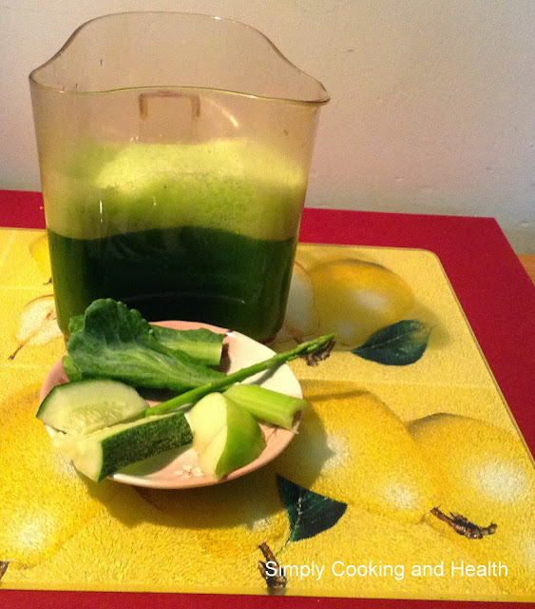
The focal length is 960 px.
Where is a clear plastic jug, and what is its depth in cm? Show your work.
Position in the image: (175, 166)
Edge pixels: (143, 12), (203, 321)
Span in pixels = √((203 - 143)² + (321 - 12)²) = 315 px
Real span ≈ 18.0 cm
Distance from the camera = focal length · real span / span in pixels = 960 · 18.0 / 315 = 54.9 cm
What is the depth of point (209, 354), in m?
0.532
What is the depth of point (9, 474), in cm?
48.6
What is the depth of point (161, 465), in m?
0.467
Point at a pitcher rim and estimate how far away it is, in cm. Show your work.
Position in the image: (168, 88)
Edge pixels: (34, 68), (322, 85)
Span in pixels = √((322 - 34)² + (85 - 68)²) = 289 px
Real span ≈ 16.0 cm
Distance from the camera = focal length · real span / span in pixels = 960 · 16.0 / 289 = 53.1 cm
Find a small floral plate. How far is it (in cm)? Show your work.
Position in the image: (186, 459)
Edge pixels: (51, 436), (295, 377)
Span in pixels = √((295 - 51)² + (436 - 377)²) = 251 px
Real span ≈ 12.4 cm
Distance from the camera = focal length · real span / span in pixels = 960 · 12.4 / 251 = 47.4 cm
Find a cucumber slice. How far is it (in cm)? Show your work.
Position in the image: (124, 443)
Edge pixels: (67, 456), (190, 428)
Span in pixels = √((190 - 67)² + (456 - 428)²) = 126 px
Real span ≈ 6.0 cm
Distance from the camera = focal length · real span / span in pixels = 960 · 6.0 / 126 = 45.7 cm
